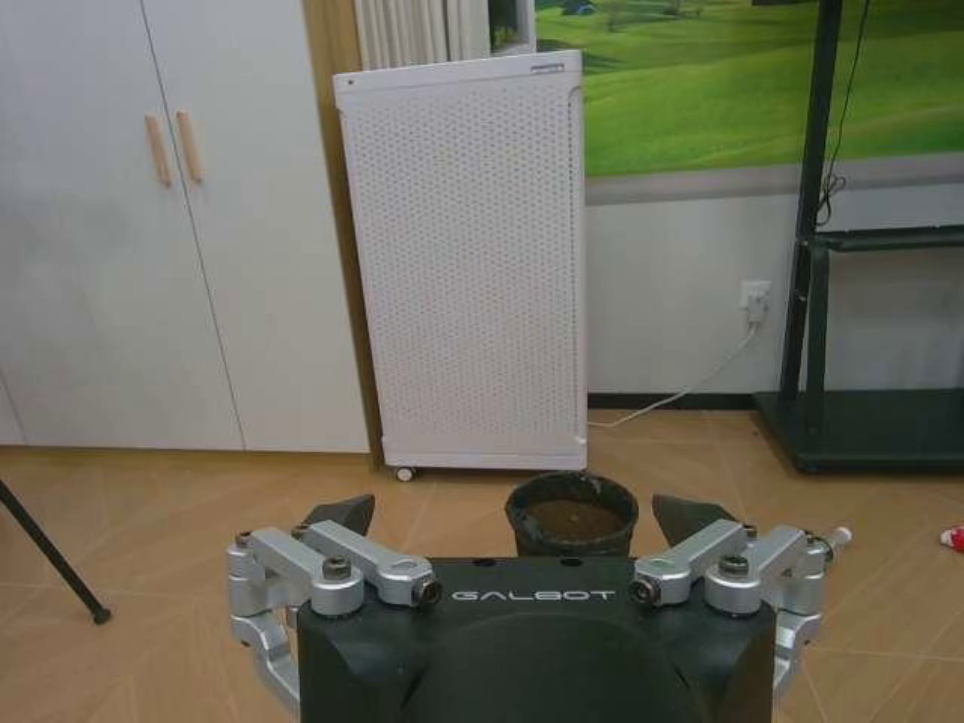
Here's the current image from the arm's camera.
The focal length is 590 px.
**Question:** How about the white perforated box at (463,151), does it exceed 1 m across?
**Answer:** no

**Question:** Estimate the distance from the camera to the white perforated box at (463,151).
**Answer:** about 1.34 m

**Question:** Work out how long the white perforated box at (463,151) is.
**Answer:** about 0.99 m

